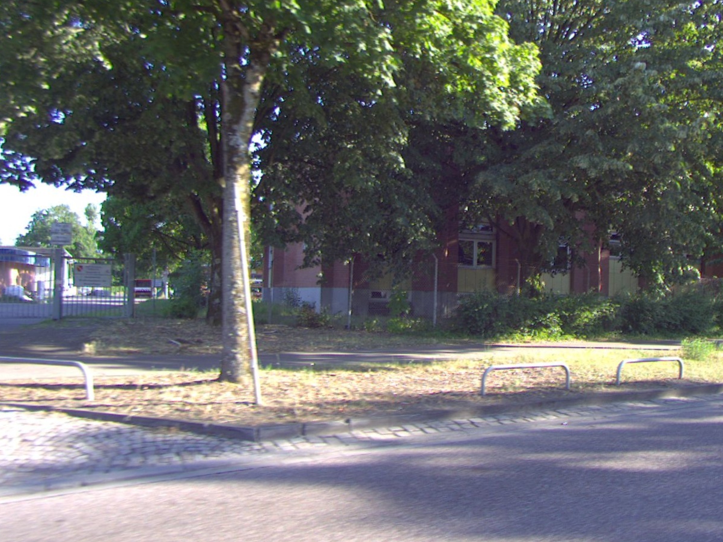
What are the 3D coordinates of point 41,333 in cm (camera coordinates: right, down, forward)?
(-694, 132, 1327)

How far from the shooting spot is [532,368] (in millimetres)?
9993

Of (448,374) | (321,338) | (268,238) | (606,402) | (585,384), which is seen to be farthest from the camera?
(268,238)

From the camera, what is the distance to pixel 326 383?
7850 mm

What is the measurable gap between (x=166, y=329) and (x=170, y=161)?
4.98m

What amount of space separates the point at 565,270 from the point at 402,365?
25268mm

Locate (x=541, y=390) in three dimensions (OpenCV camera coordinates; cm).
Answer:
(242, 155, 781)

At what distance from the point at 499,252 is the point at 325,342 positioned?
776 inches

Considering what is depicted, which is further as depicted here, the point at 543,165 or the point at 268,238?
the point at 268,238

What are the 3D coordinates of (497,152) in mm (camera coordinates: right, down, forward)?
(4187, -3468, 17933)

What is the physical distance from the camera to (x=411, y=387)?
7.69 m

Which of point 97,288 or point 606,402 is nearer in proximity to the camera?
point 606,402

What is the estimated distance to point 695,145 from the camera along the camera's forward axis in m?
12.9

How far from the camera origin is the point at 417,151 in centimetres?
1732

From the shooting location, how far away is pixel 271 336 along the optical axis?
45.8ft

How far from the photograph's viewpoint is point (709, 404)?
7.74m

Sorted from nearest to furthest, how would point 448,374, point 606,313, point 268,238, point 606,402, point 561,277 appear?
point 606,402 → point 448,374 → point 268,238 → point 606,313 → point 561,277

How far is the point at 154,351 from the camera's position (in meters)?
11.3

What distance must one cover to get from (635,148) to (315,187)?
9012 millimetres

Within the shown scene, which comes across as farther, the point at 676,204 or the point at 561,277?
the point at 561,277

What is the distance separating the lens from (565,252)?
2652 cm

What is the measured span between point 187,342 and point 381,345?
4088mm

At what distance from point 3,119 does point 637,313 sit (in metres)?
17.7
